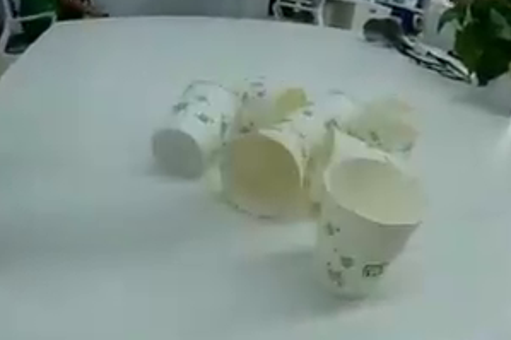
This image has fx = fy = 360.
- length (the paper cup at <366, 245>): 9.9 cm
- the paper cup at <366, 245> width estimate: 5.8 cm
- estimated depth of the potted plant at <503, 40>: 66.5 cm
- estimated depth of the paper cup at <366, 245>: 21.6 cm
